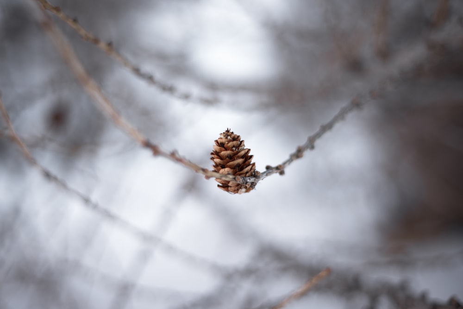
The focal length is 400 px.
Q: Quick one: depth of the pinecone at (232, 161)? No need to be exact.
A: 19 centimeters.
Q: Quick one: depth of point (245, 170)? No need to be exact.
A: 19 centimeters.
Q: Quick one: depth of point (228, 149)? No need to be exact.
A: 20 centimeters.
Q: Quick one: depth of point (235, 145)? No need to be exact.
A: 19 centimeters.
